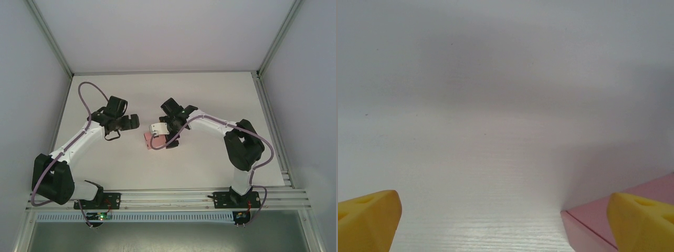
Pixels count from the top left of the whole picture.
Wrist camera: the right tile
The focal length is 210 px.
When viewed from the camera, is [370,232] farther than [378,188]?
No

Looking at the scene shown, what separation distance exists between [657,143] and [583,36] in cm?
15.5

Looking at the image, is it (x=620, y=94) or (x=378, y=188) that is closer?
(x=378, y=188)

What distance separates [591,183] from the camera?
0.743ft

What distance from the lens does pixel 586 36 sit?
0.763 ft

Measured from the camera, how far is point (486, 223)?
203mm

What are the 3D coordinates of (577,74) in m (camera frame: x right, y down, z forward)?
(0.082, -0.057, 0.229)

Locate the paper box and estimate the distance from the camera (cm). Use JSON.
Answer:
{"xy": [590, 223], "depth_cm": 17.8}

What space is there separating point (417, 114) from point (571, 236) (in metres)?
0.191

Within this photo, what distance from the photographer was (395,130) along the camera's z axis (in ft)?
0.628

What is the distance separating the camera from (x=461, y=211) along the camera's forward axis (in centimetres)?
19.9

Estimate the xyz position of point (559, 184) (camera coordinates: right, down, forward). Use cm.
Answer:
(5.9, 6.3, 22.0)

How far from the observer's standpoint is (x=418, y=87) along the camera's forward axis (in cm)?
19.7

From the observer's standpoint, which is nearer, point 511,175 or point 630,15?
point 511,175

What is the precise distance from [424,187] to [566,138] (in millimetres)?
153

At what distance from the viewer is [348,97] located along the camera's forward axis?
185 mm

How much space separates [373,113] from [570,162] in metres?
0.203

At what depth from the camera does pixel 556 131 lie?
0.221 meters
